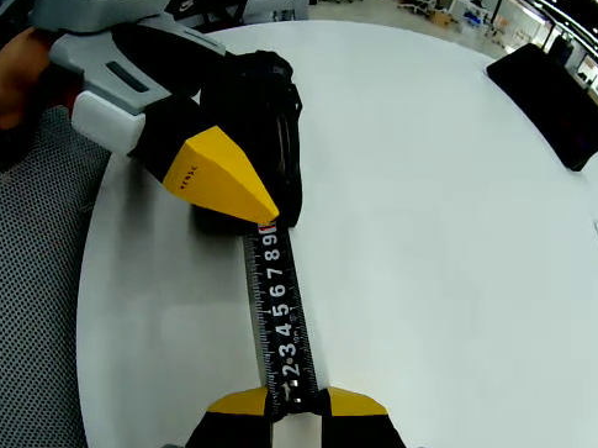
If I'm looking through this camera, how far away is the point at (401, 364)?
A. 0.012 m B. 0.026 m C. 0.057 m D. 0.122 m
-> D.
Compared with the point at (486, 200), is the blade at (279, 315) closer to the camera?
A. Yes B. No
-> A.
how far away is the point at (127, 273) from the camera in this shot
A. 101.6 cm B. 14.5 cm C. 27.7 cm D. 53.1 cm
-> B.
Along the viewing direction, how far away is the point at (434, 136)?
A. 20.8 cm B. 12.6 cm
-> A.
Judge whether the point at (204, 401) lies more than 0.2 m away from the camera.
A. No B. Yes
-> A.
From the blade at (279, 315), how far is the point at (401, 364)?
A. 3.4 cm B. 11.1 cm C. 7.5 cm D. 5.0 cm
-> C.
